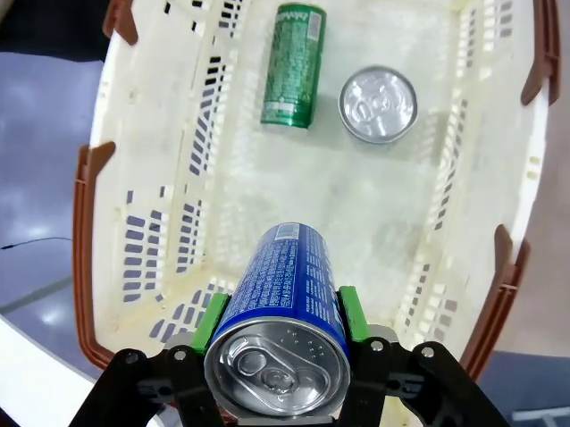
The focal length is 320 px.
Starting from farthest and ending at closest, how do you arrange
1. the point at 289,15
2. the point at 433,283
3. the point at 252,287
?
the point at 289,15
the point at 433,283
the point at 252,287

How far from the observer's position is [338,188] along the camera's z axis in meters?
0.34

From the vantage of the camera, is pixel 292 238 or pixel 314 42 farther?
pixel 314 42

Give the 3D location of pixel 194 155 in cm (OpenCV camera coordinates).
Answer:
(-8.7, -5.6, 30.1)

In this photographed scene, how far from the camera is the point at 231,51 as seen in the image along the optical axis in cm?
31.6

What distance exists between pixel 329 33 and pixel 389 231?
0.22m

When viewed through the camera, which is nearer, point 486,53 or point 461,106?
point 486,53

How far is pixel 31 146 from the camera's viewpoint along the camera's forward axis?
1.58m

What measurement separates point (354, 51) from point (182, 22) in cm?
18.2

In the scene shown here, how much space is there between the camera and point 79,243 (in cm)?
17.7

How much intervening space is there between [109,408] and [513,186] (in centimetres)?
19.0

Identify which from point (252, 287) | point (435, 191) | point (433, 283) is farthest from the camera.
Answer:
point (435, 191)

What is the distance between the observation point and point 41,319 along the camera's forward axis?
5.692 feet

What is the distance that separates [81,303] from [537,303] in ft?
1.52

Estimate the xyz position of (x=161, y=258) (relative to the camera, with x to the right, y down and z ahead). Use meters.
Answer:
(-0.114, 0.041, 0.282)

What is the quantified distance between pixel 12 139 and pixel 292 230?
244.7 centimetres

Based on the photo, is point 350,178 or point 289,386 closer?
point 289,386

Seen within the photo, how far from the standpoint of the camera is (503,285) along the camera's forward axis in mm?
125

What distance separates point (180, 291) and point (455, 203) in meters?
0.27

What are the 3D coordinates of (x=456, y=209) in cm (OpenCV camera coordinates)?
(13.0, -0.3, 22.4)

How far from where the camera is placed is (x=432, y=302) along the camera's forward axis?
0.23 meters

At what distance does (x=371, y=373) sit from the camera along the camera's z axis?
0.281 ft

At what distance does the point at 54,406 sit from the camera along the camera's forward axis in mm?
577
